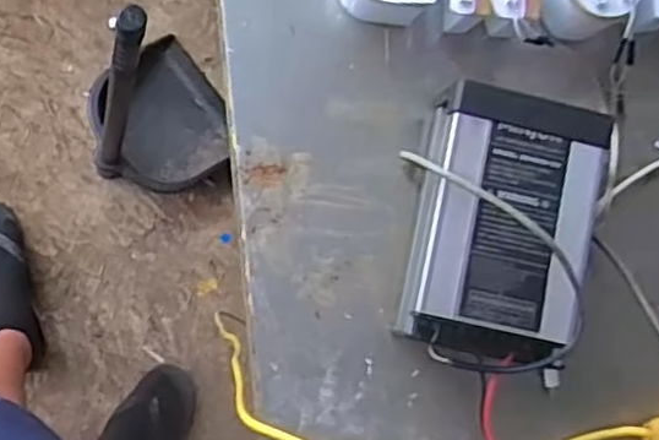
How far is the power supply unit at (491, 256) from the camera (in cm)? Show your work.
Edges: (527, 93), (477, 358)
True span: about 18.4 cm
Apparent span = sqrt((527 - 477)^2 + (358 - 93)^2) = 270 px
Focal length: about 800 px
Distance = focal length * true span / apparent span = 800 * 18.4 / 270 = 54.5 cm
